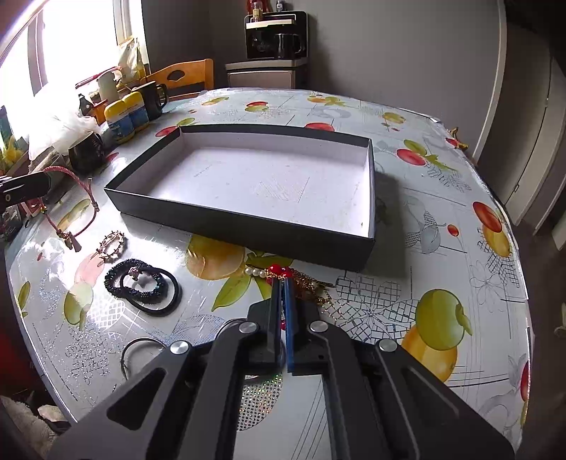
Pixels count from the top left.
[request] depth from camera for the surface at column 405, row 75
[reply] 89.8 centimetres.
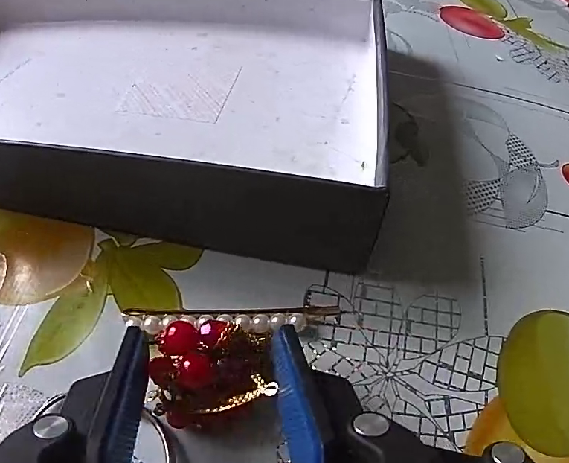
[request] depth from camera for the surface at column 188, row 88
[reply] 21.2 centimetres.
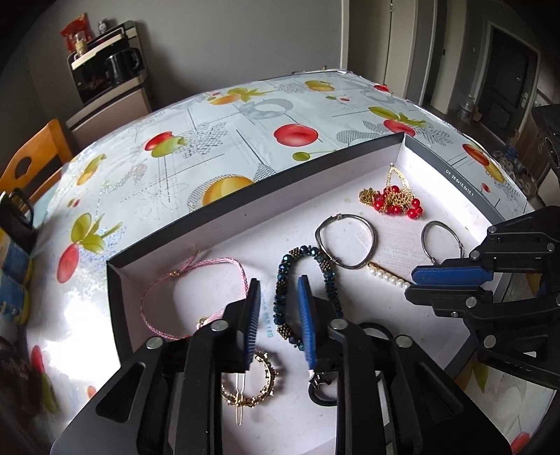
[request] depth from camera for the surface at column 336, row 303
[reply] 12.7 centimetres.
